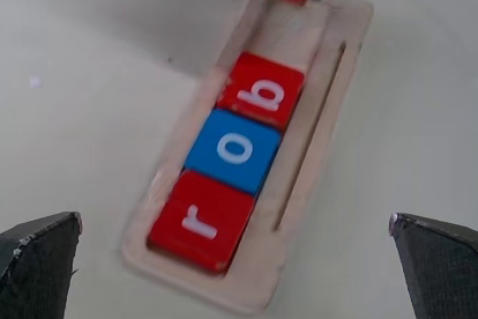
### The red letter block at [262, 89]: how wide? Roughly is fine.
approximately 3 centimeters

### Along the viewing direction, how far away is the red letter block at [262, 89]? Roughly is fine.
approximately 20 centimeters

